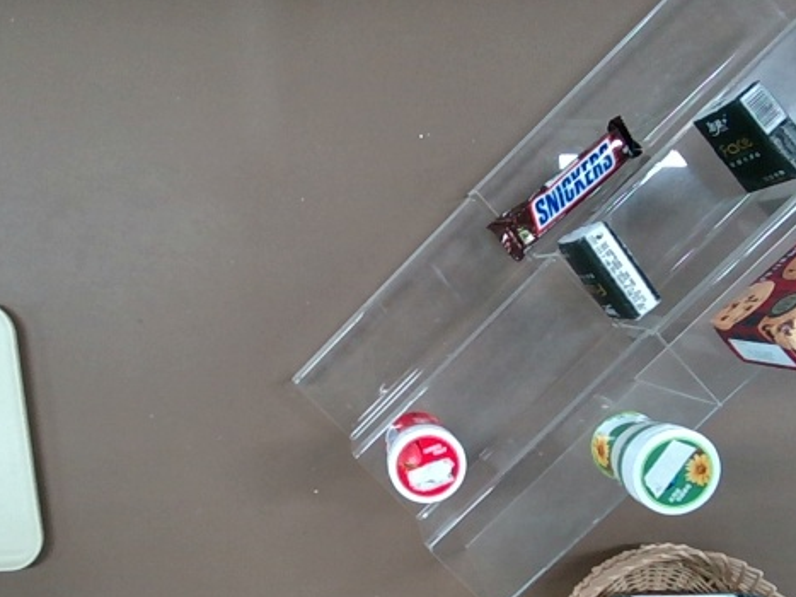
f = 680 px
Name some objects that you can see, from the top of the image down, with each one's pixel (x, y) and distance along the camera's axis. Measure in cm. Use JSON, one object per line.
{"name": "chocolate candy bar", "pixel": [519, 227], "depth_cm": 51.5}
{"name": "chocolate candy bar", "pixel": [607, 270], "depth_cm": 43.2}
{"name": "red white round container", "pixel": [425, 463], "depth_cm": 42.7}
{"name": "green white round container", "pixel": [670, 469], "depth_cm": 38.8}

